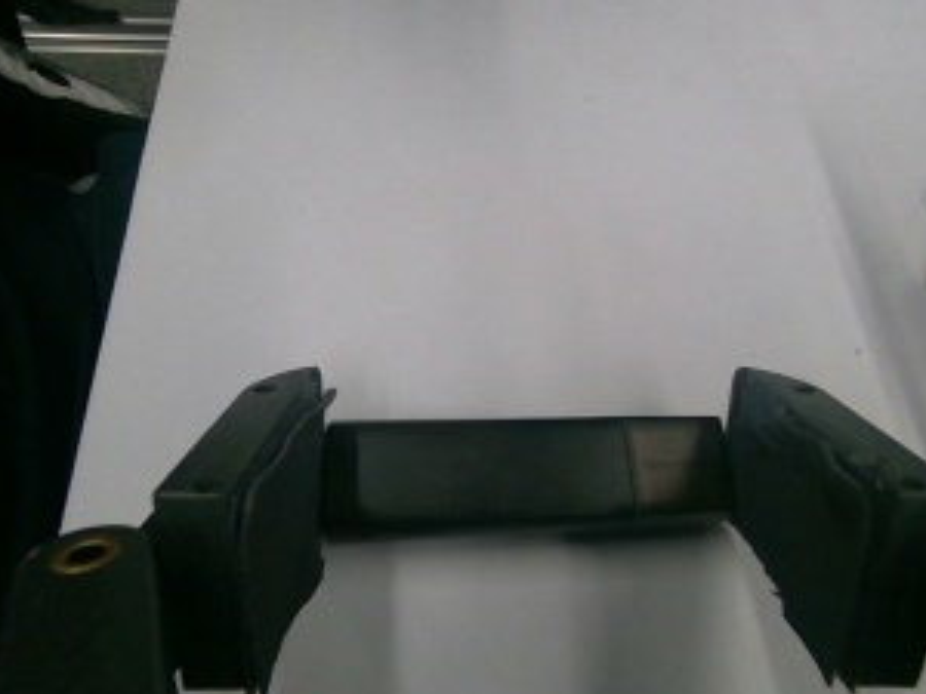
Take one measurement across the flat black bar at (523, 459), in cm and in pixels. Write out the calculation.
Actual span ~ 1.4 cm
Endpoints: (523, 421), (525, 526)
Span in pixels = sqrt((525 - 523)**2 + (526 - 421)**2) = 105 px
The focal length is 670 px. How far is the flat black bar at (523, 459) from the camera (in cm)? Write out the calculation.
Depth = focal length * actual span / span in pixels = 670 * 1.4 / 105 = 8.9 cm
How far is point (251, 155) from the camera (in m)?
0.137
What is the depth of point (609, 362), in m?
0.120
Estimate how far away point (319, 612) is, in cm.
10.0
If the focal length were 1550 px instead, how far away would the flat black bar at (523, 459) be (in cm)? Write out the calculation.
Depth = focal length * actual span / span in pixels = 1550 * 1.4 / 105 = 20.7 cm
